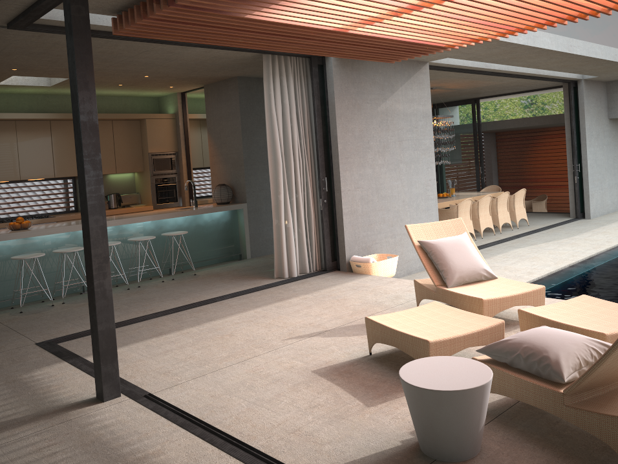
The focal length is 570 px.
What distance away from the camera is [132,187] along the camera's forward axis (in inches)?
424

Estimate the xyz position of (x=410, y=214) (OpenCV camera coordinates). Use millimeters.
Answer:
(1553, -269, 8702)

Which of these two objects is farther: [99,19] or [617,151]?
[617,151]

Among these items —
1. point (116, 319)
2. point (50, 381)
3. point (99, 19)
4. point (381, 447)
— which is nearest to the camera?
point (381, 447)

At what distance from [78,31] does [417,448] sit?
326cm

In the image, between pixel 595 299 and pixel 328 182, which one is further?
pixel 328 182

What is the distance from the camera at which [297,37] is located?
567 cm

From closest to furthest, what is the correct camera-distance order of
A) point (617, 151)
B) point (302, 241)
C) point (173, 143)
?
point (302, 241) → point (173, 143) → point (617, 151)

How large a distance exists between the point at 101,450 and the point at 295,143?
4.95 m

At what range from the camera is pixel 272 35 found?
5.45 meters

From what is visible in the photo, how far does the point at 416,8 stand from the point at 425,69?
415cm

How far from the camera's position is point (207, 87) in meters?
9.69

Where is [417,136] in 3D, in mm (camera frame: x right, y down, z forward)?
(1694, -1476, 8764)

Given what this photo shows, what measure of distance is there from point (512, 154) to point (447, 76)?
10681 millimetres

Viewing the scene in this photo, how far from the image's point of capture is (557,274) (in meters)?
8.06

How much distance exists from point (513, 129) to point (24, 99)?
13.9m

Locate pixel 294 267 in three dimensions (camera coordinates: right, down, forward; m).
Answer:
(-0.19, 0.46, 7.57)

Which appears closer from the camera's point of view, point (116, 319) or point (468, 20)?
point (468, 20)

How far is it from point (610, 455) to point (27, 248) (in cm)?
669

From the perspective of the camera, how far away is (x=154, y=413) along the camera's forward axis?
373 cm

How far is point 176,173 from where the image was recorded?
10668 millimetres

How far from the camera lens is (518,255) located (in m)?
9.58

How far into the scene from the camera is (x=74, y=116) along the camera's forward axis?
12.4 feet
